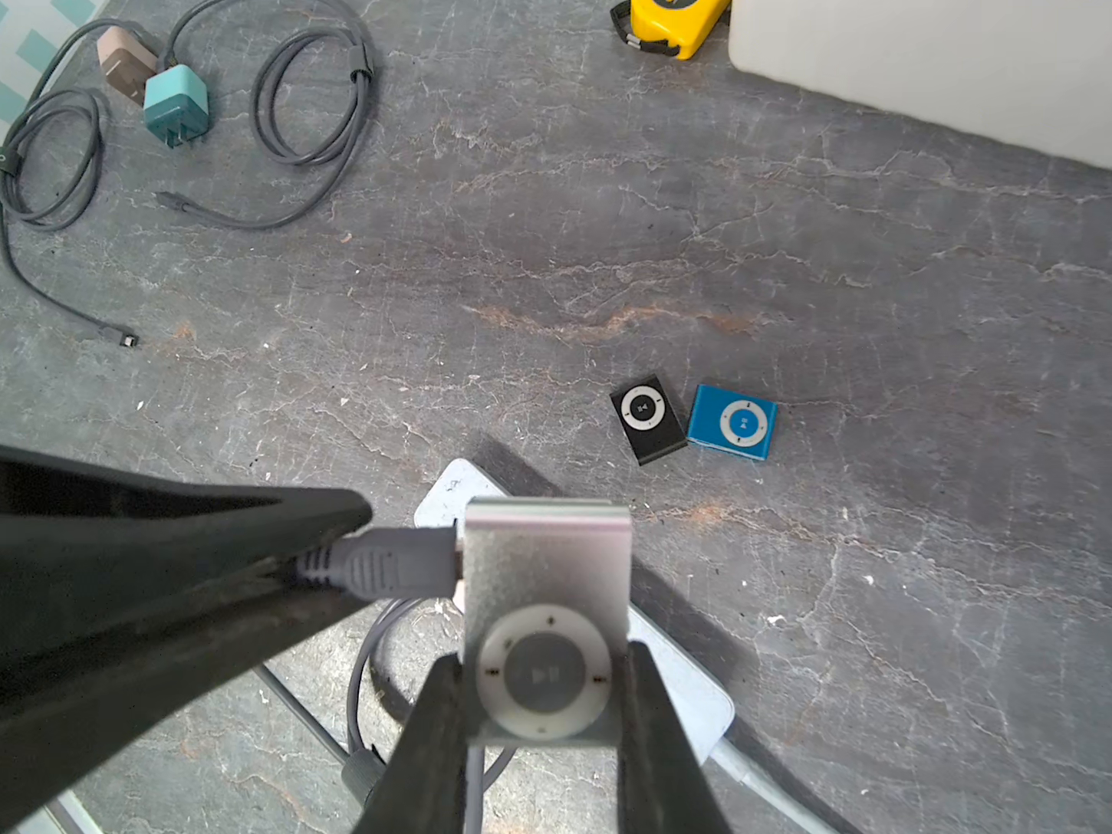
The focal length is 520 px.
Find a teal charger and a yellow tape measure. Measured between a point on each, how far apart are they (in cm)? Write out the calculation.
Teal charger: pixel (174, 103), depth: about 40.1 cm
Yellow tape measure: pixel (675, 8), depth: about 31.3 cm
Difference across the image: about 36.5 cm
Depth difference = 40.1 - 31.3 = 8.8 cm
Distance = sqrt(difference across the image^2 + depth difference^2) = sqrt(36.5^2 + 8.8^2) = 37.5 cm
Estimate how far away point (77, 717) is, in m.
0.065
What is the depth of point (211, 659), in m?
0.076
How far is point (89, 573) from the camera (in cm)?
6.5
